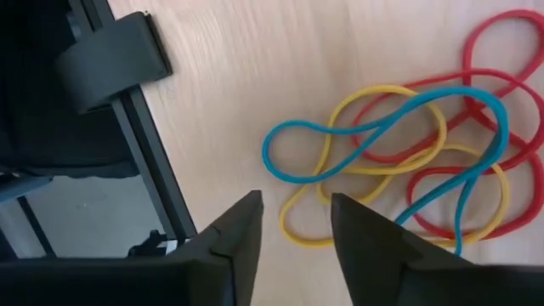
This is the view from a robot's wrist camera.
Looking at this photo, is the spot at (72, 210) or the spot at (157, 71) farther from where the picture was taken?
The spot at (72, 210).

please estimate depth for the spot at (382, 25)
~4 inches.

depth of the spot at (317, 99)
~4 inches.

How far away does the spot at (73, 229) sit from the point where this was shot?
~50 inches.

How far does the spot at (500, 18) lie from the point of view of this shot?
~3 inches.

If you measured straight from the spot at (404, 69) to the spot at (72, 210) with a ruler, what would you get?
~59 inches.

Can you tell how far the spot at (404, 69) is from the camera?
~4 inches.

